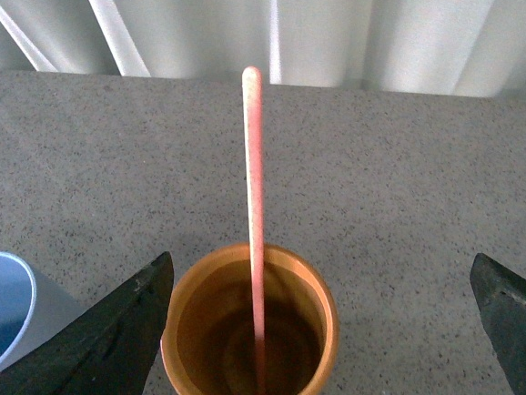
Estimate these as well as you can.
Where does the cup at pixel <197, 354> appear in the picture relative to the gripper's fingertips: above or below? Below.
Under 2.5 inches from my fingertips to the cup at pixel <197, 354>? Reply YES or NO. NO.
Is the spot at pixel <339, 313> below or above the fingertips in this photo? Below.
